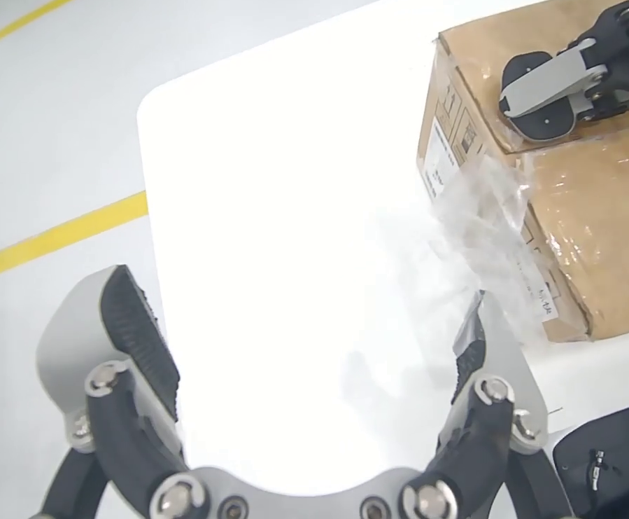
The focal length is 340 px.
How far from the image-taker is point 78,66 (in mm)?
1505

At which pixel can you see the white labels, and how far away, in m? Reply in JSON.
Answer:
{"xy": [442, 141], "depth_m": 0.307}

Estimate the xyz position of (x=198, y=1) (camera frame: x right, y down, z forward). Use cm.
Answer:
(-53.1, -118.3, 152.1)

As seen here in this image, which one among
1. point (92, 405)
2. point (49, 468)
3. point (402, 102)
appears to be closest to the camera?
point (92, 405)

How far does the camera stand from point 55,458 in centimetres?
95.3

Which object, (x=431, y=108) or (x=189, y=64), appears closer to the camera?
(x=431, y=108)

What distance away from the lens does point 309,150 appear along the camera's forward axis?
44.1cm

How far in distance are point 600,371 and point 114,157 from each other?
60.36 inches

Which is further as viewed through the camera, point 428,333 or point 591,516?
point 591,516

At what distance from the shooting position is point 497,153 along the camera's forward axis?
228mm

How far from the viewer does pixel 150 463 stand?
6.4cm

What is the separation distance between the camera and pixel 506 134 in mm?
227

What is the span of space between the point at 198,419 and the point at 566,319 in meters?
0.35

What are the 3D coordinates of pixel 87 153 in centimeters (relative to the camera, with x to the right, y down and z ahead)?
(-91.8, -43.0, 131.9)

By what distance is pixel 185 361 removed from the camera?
1.242ft

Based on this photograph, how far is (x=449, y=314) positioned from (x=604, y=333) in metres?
0.17

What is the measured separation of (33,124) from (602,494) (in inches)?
89.11

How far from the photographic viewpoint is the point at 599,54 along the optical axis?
0.18 meters
